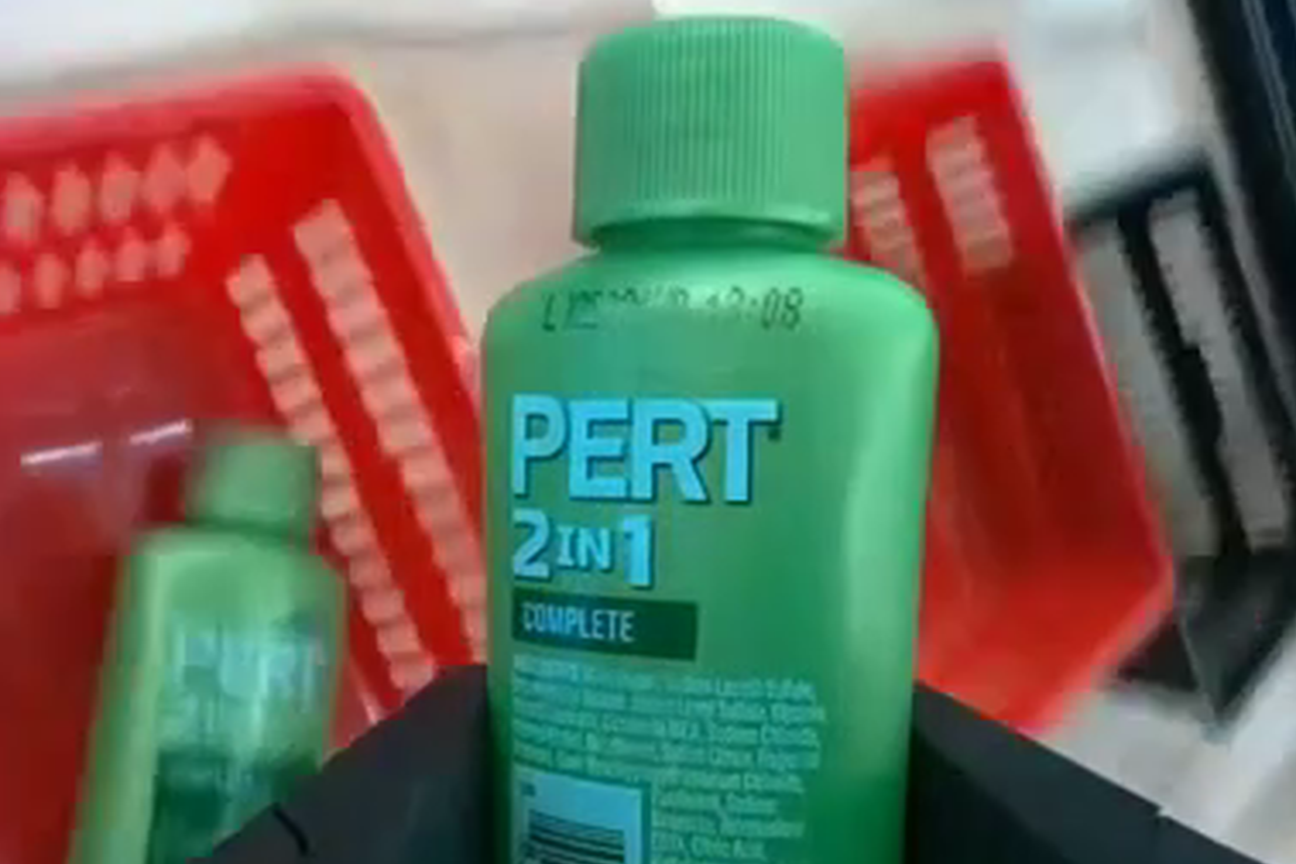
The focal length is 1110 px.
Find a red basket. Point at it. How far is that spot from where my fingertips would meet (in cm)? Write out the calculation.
Where the fingertips would meet: at (681, 719), depth ≈ 11.0 cm
Red basket: at (1044, 594), depth ≈ 31.1 cm
Forward = object depth − fingertip depth = 31.1 − 11.0 = 20.1 cm
Right of the fingertips ≈ 12.1 cm
Down from the fingertips ≈ 0.1 cm
Straight-line distance = √(forward² + right² + down²) = √(20.1² + 12.1² + 0.1²) = 23.5 cm
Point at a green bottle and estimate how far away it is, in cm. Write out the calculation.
Location: (711, 361)
Edge pixels: (490, 573), (915, 575)
Apparent size = √((915 − 490)² + (575 − 573)²) = 425 px
Physical size ≈ 3.3 cm
Depth = focal length × physical size / apparent size = 1110 × 3.3 / 425 = 8.6 cm
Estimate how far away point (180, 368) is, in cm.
19.8
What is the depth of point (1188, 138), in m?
0.454
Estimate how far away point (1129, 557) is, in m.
0.300
